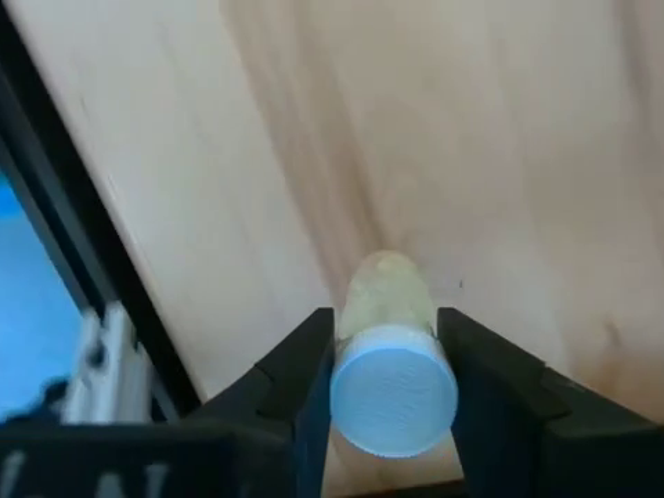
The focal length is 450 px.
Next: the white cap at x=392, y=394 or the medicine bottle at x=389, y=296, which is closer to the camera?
the white cap
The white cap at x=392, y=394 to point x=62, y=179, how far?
0.143 m
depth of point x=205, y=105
0.145 m
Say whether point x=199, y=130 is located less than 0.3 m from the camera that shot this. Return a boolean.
true
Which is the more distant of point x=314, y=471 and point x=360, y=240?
point x=360, y=240
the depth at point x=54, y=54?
0.149 m
